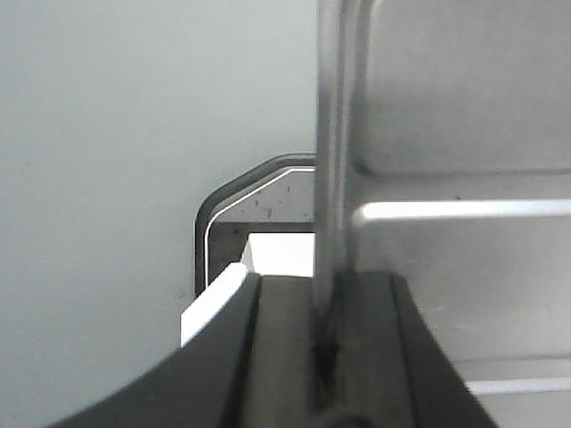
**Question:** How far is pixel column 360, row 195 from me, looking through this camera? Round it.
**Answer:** 0.12 m or so.

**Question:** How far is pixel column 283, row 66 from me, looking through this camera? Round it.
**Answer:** 0.96 m or so.

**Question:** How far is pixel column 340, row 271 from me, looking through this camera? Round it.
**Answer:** 0.12 m or so.

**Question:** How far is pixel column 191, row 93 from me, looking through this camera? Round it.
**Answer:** 0.90 m or so.

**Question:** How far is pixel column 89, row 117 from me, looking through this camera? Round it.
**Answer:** 0.89 m or so.

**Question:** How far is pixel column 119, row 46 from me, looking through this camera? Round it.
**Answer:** 0.89 m or so.

